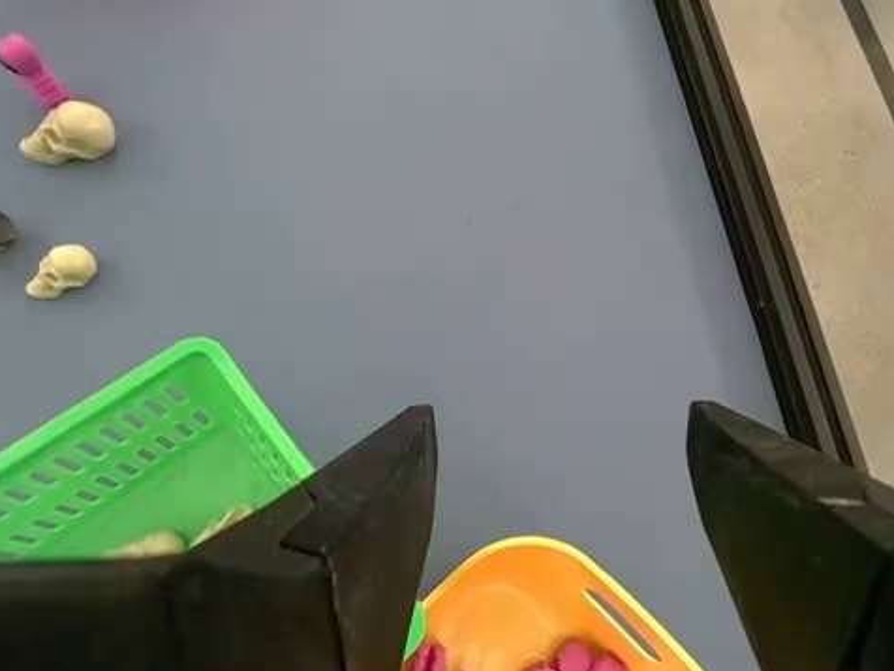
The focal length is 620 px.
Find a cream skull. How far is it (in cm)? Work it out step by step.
Pixel: (74, 134)
Endpoints: (25, 137), (112, 125)
Span in pixels = sqrt((112 - 25)^2 + (137 - 125)^2) = 88 px
True span ≈ 3.3 cm
Distance = focal length * true span / span in pixels = 620 * 3.3 / 88 = 23.2 cm
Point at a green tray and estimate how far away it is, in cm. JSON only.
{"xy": [169, 450], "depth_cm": 21.2}
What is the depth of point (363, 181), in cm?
27.5
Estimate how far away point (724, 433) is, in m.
0.09
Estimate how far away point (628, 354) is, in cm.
27.1
